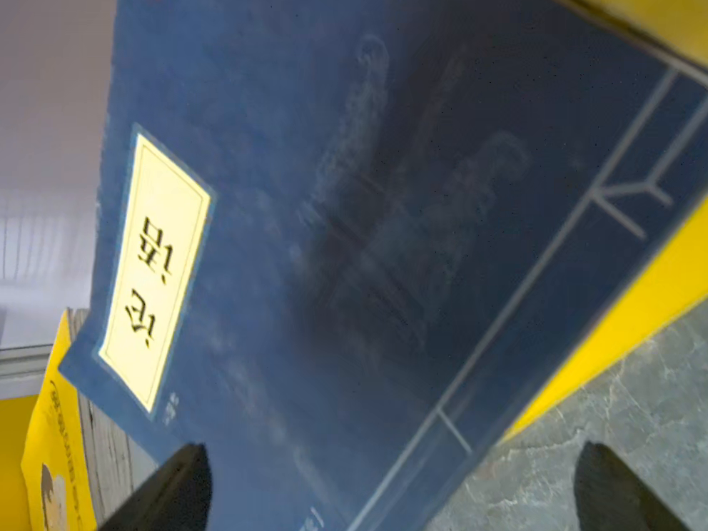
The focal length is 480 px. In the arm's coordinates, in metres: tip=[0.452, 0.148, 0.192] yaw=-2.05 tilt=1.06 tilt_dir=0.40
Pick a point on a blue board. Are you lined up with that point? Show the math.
Blue board: pixel (448, 153)
Spot straight below the gripper: (415, 459)
Error right in the image: about 0.018 m
Error up in the image: about 0.056 m
Image right, in the arm's axes = (cos(yaw), sin(yaw)) = (cos(-2.05), sin(-2.05)) = (-0.461, -0.887)
Image up, in the arm's axes = (-sin(yaw), cos(yaw)) = (0.887, -0.461)
Move = error right * image right + error up * image up = 0.018 * (-0.461, -0.887) + 0.056 * (0.887, -0.461) = (0.041, -0.042) m
Target = tip + move = (0.452, 0.148) + (0.041, -0.042) = (0.493, 0.106) m
Length of the move = sqrt(0.041^2 + (-0.042)^2) = 0.059 m
Lined up (within 0.02 m)? 0.059 >= 0.02, so no
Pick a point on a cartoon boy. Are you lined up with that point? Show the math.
Cartoon boy: pixel (53, 483)
Spot straight below the gripper: (415, 459)
Error right in the image: about -0.327 m
Error up in the image: about -0.100 m
Image right, in the arm's axes = (cos(yaw), sin(yaw)) = (cos(-2.05), sin(-2.05)) = (-0.461, -0.887)
Image up, in the arm's axes = (-sin(yaw), cos(yaw)) = (0.887, -0.461)
Move = error right * image right + error up * image up = -0.327 * (-0.461, -0.887) + (-0.100) * (0.887, -0.461) = (0.062, 0.336) m
Target = tip + move = (0.452, 0.148) + (0.062, 0.336) = (0.514, 0.484) m
Length of the move = sqrt(0.062^2 + 0.336^2) = 0.342 m
Lined up (within 0.02 m)? 0.342 >= 0.02, so no
